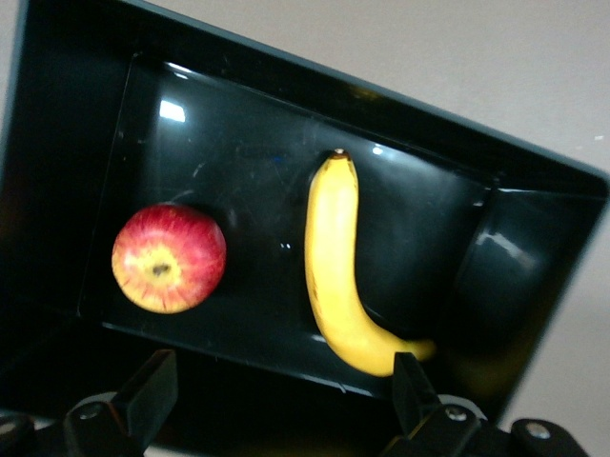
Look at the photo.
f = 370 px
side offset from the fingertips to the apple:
Left 77 millimeters
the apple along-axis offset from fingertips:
72 millimeters
